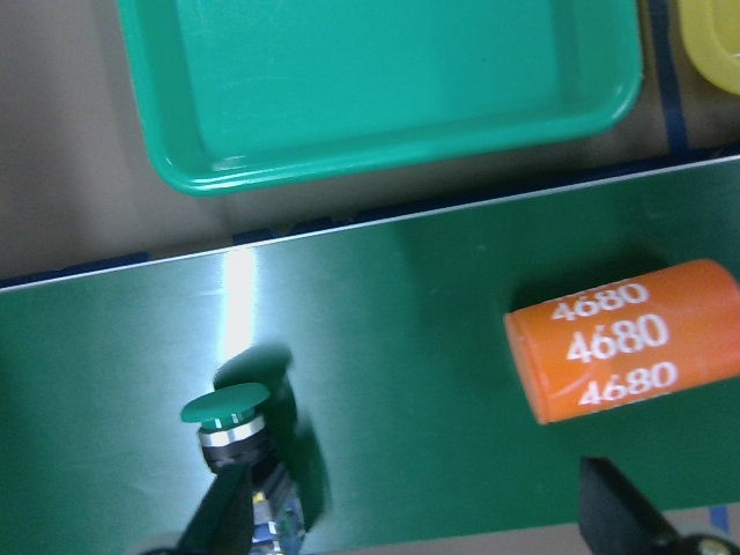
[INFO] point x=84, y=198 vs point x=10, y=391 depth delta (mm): 56
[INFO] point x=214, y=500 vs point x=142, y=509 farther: point x=142, y=509
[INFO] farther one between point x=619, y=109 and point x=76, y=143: point x=76, y=143
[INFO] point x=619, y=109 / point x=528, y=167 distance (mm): 51
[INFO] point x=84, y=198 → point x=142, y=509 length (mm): 177
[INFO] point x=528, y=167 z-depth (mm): 288
